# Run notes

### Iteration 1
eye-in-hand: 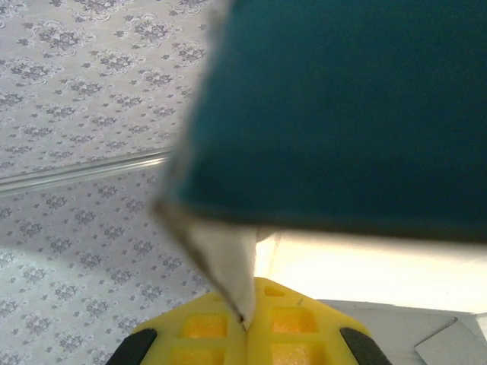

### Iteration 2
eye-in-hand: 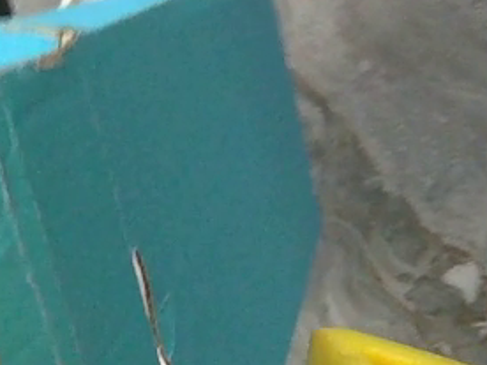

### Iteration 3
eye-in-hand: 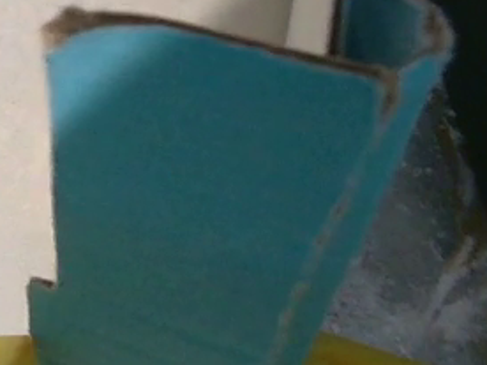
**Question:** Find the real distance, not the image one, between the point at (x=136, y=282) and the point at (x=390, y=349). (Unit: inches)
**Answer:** 4.3 inches

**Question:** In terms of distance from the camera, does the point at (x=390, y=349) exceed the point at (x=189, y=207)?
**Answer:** Yes

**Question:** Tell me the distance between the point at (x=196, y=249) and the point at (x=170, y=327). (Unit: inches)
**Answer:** 0.5 inches

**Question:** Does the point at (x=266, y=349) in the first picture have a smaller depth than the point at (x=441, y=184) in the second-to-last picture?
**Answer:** Yes

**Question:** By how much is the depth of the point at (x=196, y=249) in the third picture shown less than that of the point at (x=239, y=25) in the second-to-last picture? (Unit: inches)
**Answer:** 6.7 inches

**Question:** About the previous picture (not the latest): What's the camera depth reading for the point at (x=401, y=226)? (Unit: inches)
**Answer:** 16.8 inches

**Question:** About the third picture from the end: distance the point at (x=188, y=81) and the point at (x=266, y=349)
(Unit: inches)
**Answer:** 23.7 inches

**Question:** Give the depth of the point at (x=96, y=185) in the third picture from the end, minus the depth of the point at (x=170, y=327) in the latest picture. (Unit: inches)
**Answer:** 28.7 inches

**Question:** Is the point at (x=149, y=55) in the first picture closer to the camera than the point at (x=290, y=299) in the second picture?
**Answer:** No

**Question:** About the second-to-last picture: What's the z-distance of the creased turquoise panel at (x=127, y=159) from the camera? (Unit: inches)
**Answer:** 5.2 inches

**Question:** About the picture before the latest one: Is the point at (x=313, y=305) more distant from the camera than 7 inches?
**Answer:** Yes

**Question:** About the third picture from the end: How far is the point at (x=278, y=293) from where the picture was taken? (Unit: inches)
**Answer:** 3.2 inches

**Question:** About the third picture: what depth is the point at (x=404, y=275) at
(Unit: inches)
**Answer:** 6.8 inches

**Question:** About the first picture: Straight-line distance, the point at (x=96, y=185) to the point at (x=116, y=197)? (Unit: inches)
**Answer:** 2.6 inches

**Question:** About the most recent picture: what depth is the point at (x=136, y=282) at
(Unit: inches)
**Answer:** 3.0 inches

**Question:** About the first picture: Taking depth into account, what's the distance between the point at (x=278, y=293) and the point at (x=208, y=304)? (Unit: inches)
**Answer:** 0.7 inches

